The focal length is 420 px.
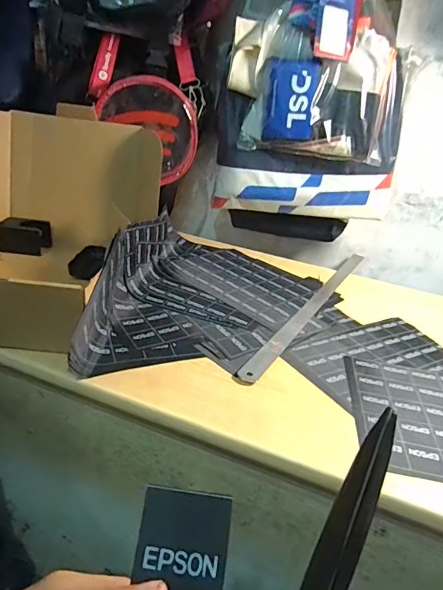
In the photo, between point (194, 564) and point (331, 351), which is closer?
point (194, 564)

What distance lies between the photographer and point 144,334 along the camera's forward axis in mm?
613

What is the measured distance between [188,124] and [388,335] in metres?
0.559

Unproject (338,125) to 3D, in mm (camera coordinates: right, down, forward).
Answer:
(223, -325, 809)

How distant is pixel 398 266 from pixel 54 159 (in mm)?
815

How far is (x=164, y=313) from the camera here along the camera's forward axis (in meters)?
0.665

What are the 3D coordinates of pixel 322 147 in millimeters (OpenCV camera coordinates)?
(197, -289, 827)

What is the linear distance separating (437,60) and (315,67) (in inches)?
10.58

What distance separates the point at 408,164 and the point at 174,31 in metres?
0.571

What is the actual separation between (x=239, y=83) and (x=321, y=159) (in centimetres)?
21.7

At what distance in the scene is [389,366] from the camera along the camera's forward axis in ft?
2.012

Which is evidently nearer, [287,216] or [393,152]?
[393,152]

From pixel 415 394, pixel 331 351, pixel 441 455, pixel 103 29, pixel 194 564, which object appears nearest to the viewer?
pixel 194 564

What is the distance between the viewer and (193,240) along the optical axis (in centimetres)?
99.2

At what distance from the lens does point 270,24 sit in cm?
76.6

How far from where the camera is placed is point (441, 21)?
845 mm

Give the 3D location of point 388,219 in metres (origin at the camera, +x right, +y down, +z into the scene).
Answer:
(0.398, -0.180, 1.008)

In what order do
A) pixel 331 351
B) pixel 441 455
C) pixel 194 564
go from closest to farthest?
pixel 194 564 < pixel 441 455 < pixel 331 351

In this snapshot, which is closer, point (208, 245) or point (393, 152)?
point (393, 152)

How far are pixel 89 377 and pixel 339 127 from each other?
643 millimetres

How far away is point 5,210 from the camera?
0.810m

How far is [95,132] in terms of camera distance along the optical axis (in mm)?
815

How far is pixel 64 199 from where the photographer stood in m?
0.839
